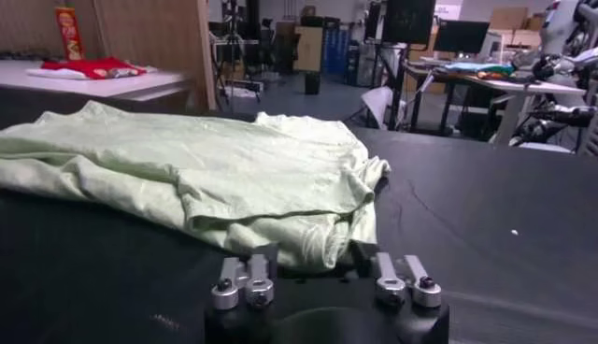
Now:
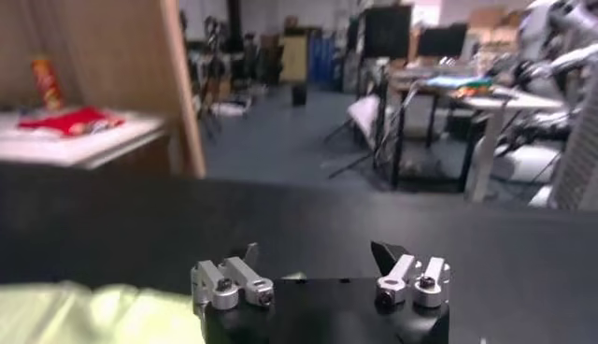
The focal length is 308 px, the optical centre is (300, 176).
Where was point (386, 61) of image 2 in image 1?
[405, 44]
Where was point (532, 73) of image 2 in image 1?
[554, 66]
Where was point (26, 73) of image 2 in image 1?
[49, 28]
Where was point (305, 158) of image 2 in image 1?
hidden
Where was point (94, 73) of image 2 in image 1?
[117, 28]
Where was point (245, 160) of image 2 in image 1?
hidden
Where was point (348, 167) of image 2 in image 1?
hidden
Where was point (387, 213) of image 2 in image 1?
[407, 146]
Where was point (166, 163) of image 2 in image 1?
hidden
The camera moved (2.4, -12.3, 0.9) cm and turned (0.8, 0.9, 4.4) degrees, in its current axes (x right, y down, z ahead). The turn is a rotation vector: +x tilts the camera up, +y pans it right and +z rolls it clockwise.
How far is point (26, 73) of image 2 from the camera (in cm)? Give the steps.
Match in image 1: (49, 28)
Lens distortion: small
With the camera's turn undone = (49, 28) rotated by (-0.8, -0.9, -4.4) degrees = (32, 51)
Disparity in y = 51 - 73 = -22 px
Pixels from centre = 51 - 176 = -125 px
Depth = (focal length · move down - pixels from centre · move ahead) / disparity = (308 · (-12.3) - (-125) · 0.9) / (-22) = (-3788.4 - (-112.5)) / (-22) = -3675.9 / (-22) = 167.1 cm
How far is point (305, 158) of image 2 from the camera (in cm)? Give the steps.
Match in image 1: hidden, so can't triangulate
Estimated depth ≈ 315.9 cm
